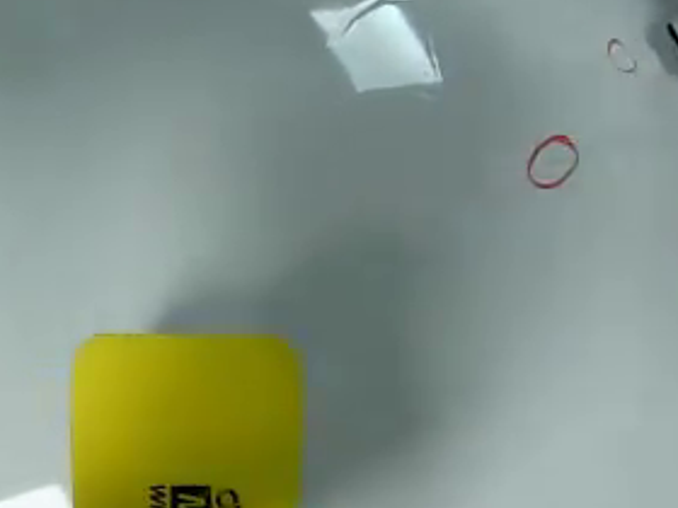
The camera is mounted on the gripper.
Query: Depth reading at the whiteboard @ (197, 83) in cm? Just the number.
Result: 19.2
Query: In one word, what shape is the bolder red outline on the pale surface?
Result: Oval
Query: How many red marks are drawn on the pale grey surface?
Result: Two
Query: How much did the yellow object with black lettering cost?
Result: Can't tell from the photo
Query: How far is it from point (39, 95) over to the whiteboard @ (197, 83) in cm? Just the number.
Result: 6.3
Query: Please compare point (441, 170) and point (39, 95) and say which is nearer to the camera.
Result: point (39, 95)
